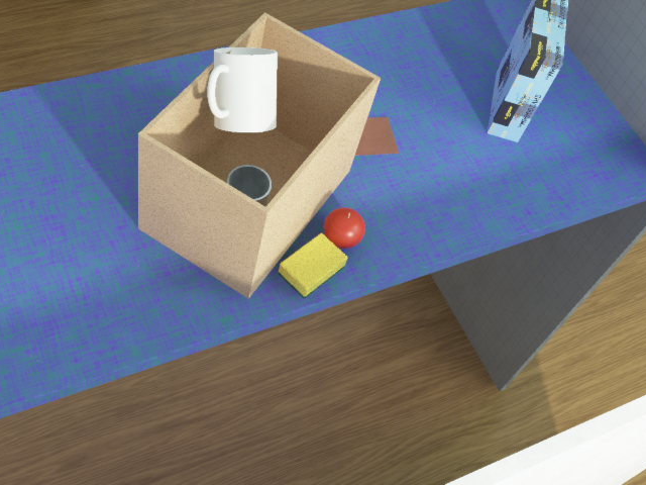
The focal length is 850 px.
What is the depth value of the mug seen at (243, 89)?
1.14 metres.
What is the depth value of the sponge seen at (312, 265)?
1.26 metres.
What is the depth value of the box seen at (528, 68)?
1.37 metres.
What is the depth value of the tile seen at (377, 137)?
1.45 metres.
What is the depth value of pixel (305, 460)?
2.07 metres.
